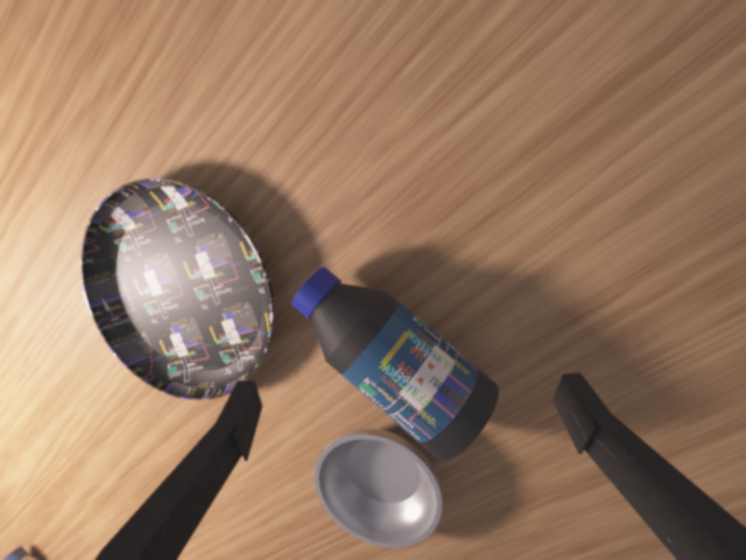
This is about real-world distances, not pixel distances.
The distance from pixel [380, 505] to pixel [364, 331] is 0.161 m.
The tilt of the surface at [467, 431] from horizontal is 19 deg.
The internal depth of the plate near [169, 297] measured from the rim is 0.016 m.
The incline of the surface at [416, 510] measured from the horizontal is 45 deg.
